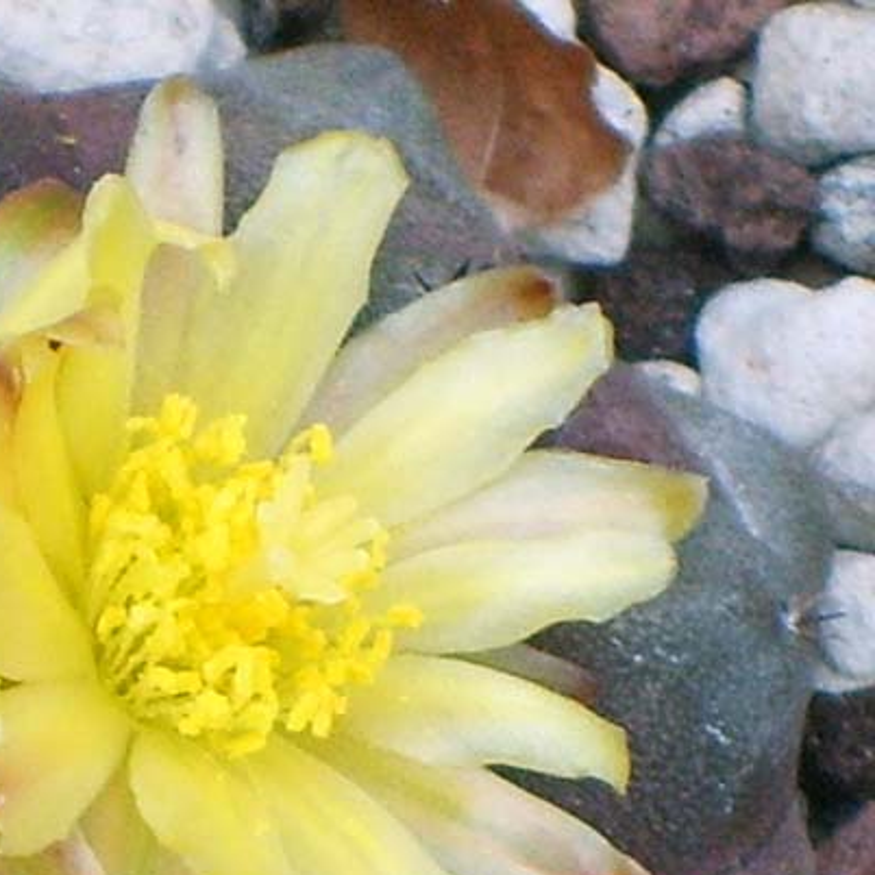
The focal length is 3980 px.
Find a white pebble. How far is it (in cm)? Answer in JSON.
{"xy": [614, 201], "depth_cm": 21.9}
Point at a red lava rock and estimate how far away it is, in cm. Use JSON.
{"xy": [734, 194], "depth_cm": 22.3}
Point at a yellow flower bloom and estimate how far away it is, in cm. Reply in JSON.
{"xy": [284, 588], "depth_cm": 14.8}
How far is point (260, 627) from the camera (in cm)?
14.9
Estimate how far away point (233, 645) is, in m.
0.149
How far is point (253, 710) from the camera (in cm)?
14.8
